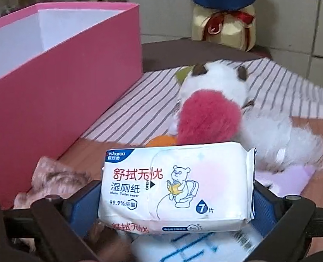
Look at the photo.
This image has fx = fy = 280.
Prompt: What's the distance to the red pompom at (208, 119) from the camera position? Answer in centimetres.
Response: 21.9 cm

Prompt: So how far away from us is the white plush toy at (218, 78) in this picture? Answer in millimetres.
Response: 271 mm

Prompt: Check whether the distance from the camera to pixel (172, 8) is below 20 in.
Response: No

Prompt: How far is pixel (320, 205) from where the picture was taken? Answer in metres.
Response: 0.221 m

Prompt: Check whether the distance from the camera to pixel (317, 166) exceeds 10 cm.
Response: Yes

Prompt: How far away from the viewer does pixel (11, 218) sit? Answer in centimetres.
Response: 8.3 cm

